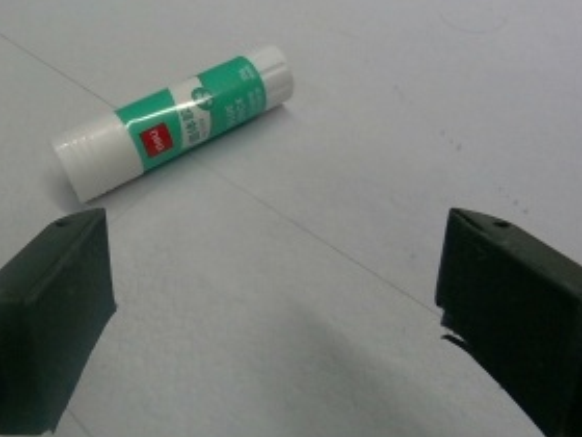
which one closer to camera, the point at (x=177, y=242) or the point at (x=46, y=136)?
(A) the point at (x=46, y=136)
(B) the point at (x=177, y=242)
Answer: B
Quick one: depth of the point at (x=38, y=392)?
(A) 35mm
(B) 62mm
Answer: B
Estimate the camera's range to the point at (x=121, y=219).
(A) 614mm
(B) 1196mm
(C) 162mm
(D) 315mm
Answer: C
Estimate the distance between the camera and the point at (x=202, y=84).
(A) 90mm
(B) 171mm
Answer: B
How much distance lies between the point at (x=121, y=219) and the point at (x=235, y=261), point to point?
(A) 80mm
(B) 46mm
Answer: B
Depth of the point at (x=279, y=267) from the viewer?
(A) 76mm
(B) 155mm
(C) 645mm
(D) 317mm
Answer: B
